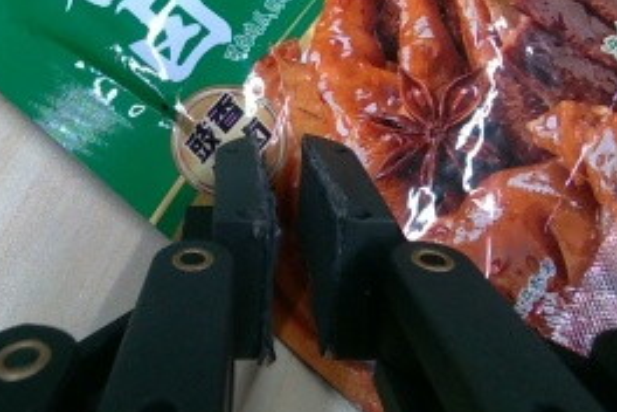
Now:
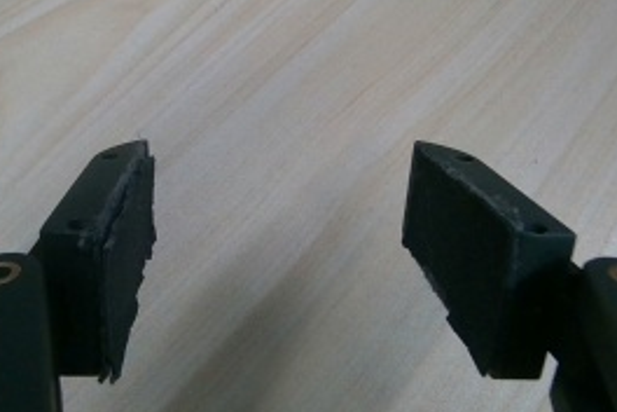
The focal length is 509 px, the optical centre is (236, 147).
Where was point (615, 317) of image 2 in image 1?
on the gripper
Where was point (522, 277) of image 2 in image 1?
on the gripper
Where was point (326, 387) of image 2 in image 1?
out of view
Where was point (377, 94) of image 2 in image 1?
[3, 146]
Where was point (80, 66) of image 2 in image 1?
out of view
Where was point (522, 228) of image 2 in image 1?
on the gripper
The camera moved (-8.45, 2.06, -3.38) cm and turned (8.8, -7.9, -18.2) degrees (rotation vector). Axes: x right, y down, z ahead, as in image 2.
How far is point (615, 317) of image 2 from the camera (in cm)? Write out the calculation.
Same point in image 1: it moves with the camera, so can't triangulate
Estimated depth ≈ 6.0 cm
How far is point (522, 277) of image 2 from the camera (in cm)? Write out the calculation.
Same point in image 1: it moves with the camera, so can't triangulate
Estimated depth ≈ 7.2 cm
